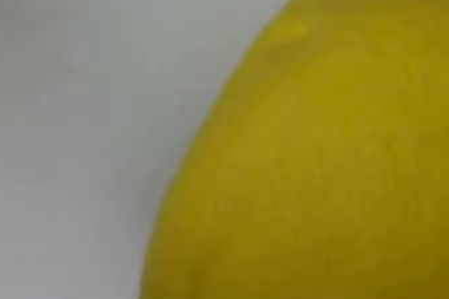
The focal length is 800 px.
Prompt: The lemon — how much sideways and how much up or down to line up? Use centimetres. Count right and up as positive.
Response: +1.3, +2.4

